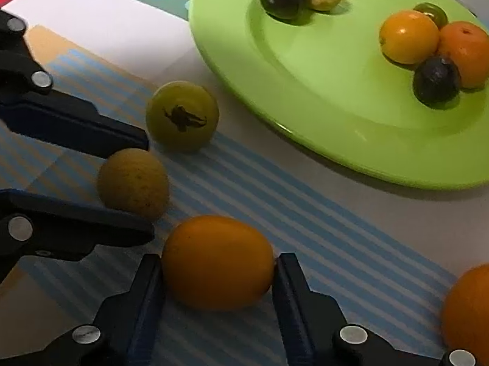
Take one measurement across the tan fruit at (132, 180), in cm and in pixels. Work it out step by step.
Physical size ~ 2.6 cm
Endpoints: (99, 170), (170, 193)
Apparent size = sqrt((170 - 99)**2 + (193 - 170)**2) = 75 px
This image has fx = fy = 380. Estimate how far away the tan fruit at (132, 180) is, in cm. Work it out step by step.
Distance = focal length * physical size / apparent size = 380 * 2.6 / 75 = 13.2 cm
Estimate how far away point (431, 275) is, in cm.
13.2
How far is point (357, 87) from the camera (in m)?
0.184
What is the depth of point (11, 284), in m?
0.120
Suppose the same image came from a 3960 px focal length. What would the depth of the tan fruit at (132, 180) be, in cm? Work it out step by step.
Distance = focal length * physical size / apparent size = 3960 * 2.6 / 75 = 137.3 cm
